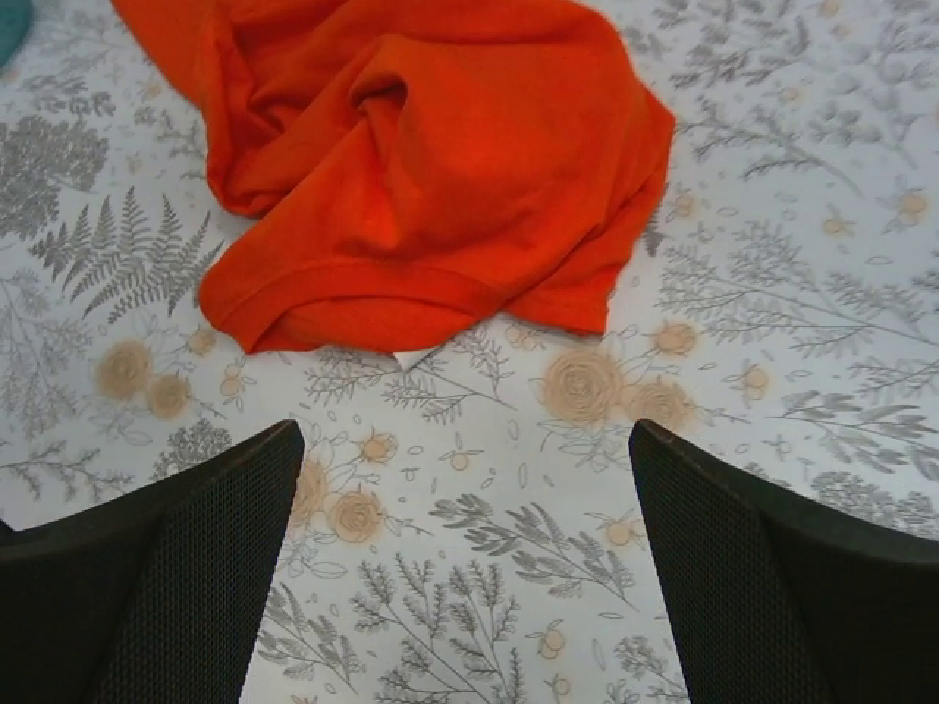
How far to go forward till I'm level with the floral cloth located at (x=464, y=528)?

approx. 1.7 in

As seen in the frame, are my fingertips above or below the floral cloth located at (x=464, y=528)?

above

